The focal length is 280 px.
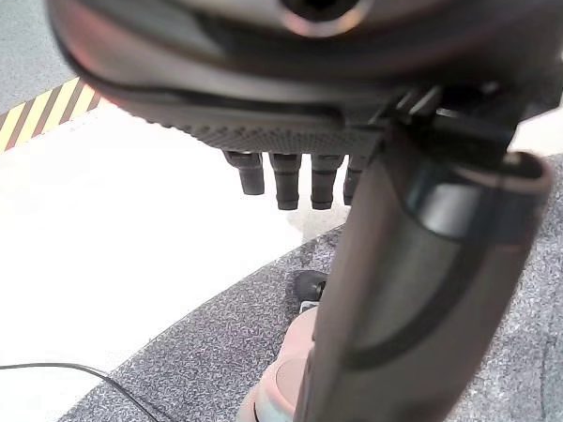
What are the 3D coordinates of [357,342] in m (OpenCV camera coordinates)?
(0.028, 0.049, 0.102)

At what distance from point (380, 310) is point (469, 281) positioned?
1.13 inches

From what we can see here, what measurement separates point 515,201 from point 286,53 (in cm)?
7.0

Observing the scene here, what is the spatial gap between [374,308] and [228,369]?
0.483 m

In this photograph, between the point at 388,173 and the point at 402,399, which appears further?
the point at 402,399

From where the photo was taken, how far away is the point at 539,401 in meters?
0.432

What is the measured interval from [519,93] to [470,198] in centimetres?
4.1

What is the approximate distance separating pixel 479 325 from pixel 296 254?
0.435m

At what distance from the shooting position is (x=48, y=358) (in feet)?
1.714

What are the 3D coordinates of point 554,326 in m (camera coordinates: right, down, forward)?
(0.465, 0.197, 0.449)

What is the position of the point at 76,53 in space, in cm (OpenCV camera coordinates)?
(-5.3, -4.1, 7.9)

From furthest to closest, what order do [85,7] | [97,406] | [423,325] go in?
[97,406]
[423,325]
[85,7]

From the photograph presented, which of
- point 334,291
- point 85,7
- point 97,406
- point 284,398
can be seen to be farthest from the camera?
point 97,406

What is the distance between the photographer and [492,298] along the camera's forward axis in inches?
3.03

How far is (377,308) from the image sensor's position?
0.298ft

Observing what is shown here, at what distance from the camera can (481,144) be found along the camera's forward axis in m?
0.077

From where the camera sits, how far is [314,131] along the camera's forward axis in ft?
0.247

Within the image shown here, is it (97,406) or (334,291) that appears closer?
(334,291)

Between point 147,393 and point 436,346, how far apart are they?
22.30 inches

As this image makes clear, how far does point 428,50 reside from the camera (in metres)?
0.065

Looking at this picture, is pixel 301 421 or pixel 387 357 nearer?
pixel 387 357

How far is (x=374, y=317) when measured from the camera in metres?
0.094

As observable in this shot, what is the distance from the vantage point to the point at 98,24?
2.72 inches
